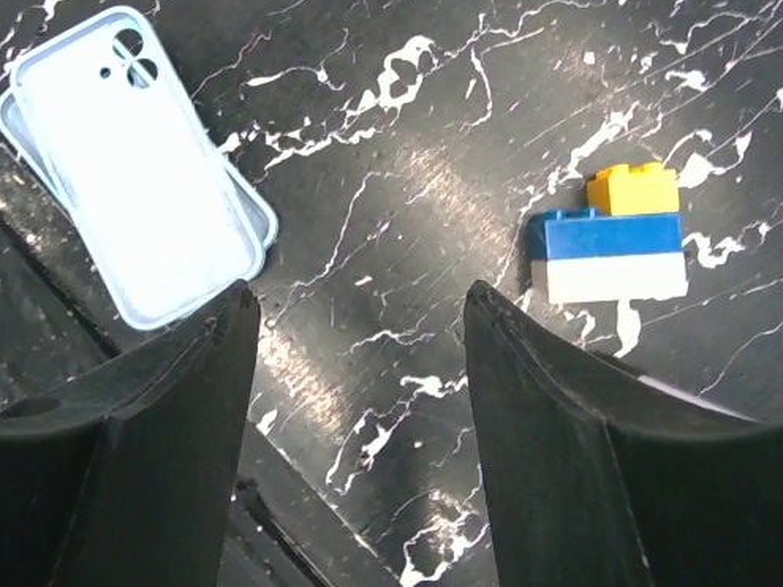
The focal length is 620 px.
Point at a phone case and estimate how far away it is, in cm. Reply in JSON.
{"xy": [132, 163], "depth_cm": 32.0}
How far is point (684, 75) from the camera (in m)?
0.32
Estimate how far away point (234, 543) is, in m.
0.31
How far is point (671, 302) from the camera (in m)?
0.32
